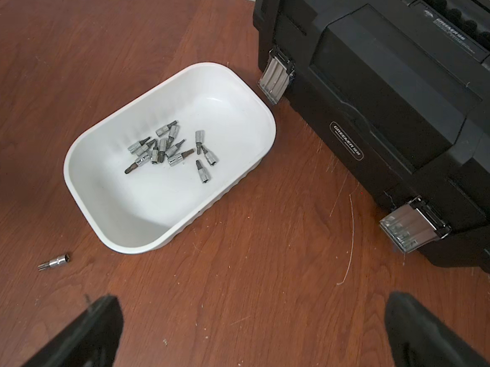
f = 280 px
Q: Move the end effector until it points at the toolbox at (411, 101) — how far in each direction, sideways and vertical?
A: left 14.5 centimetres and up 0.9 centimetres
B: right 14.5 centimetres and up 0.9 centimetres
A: B
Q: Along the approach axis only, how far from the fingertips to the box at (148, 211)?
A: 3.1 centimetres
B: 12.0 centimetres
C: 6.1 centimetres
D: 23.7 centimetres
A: D
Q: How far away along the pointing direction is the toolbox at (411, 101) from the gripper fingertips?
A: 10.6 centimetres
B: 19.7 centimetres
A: B
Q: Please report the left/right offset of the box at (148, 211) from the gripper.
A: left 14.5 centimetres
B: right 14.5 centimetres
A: A
